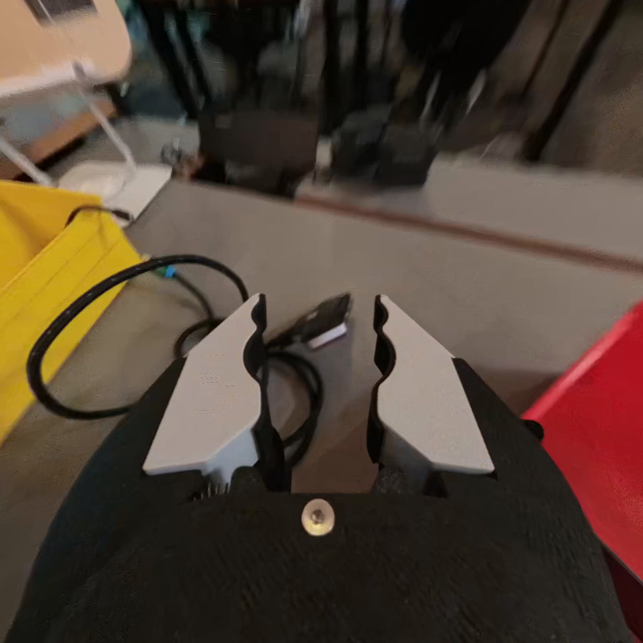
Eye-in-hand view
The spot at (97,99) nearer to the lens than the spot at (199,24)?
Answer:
yes
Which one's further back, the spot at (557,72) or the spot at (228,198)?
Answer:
the spot at (557,72)
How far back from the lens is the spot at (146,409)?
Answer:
7.5cm
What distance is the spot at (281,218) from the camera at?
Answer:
42.7cm
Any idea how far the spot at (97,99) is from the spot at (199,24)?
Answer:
199.0cm
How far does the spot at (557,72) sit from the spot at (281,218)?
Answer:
296.3cm
